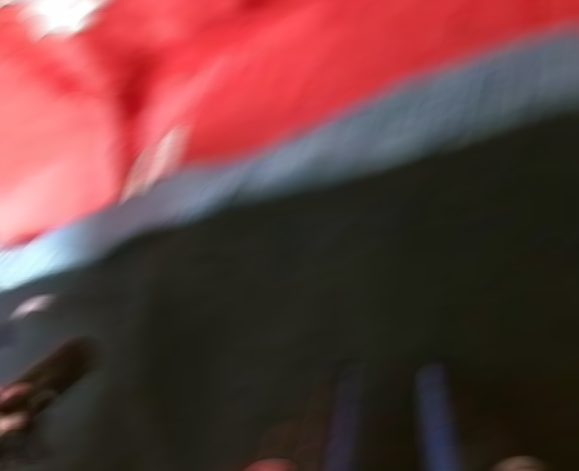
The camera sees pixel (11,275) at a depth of 16.0 inches.
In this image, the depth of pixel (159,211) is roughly 11.6 inches.
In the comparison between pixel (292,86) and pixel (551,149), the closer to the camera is pixel (551,149).
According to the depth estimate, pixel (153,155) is 14.4 inches from the camera.
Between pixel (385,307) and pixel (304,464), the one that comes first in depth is pixel (304,464).
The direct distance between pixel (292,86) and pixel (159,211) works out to 4.1 inches.
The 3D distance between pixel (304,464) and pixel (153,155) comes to 12.4 inches.
